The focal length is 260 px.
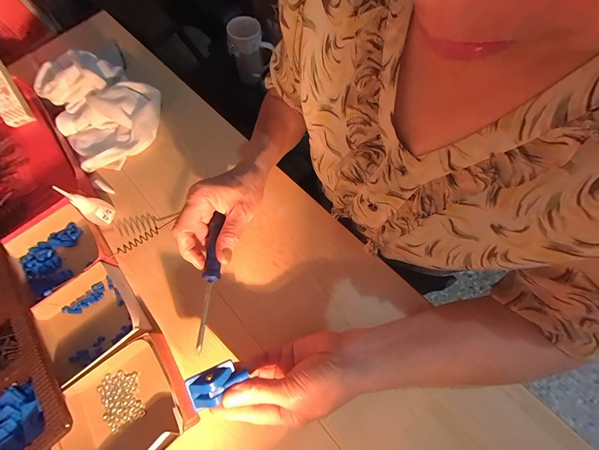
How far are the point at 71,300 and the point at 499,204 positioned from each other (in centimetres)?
51.7

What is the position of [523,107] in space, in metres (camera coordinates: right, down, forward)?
(0.140, -0.074, 0.162)

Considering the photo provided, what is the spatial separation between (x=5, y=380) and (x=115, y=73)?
0.520 m

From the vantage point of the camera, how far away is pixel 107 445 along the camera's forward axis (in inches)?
11.84

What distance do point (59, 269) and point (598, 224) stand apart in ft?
1.965

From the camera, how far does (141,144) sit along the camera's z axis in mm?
450

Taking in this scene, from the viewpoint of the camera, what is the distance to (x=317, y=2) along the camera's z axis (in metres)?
0.238

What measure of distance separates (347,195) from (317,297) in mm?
140

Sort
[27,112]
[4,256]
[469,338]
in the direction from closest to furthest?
[469,338]
[4,256]
[27,112]

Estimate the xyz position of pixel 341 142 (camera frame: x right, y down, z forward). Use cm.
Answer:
(4.6, -9.2, 28.7)

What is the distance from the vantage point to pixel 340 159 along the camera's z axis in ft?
0.991

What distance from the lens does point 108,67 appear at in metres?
0.493

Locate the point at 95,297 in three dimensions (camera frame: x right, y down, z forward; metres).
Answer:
(-0.287, 0.103, 0.365)

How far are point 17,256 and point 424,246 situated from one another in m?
0.566

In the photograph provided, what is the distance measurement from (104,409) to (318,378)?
0.904 ft

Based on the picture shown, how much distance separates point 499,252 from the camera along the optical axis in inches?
8.80

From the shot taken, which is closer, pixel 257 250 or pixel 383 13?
pixel 383 13

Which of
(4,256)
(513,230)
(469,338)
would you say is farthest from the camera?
(4,256)

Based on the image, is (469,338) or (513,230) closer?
(513,230)

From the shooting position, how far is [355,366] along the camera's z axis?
9.72 inches

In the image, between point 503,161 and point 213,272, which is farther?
point 213,272

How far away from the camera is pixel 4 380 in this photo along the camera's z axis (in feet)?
0.979

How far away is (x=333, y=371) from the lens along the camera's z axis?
24.4cm
